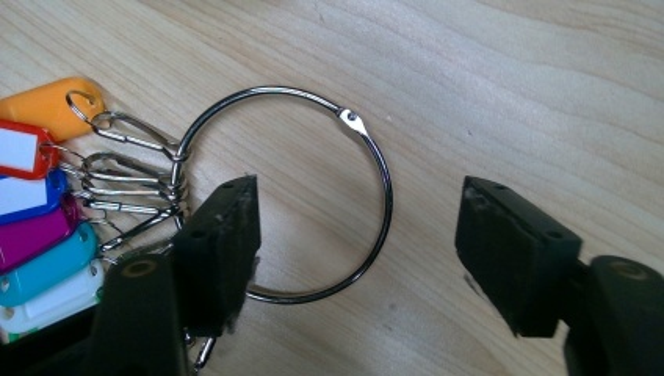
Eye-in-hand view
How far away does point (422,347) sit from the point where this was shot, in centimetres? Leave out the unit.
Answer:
14.7
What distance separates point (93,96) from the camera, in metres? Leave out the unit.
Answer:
0.135
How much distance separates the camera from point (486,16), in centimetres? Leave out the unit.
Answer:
13.4
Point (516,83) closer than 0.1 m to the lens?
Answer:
no
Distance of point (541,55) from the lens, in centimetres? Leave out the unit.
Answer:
13.6
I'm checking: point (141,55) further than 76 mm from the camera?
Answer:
yes
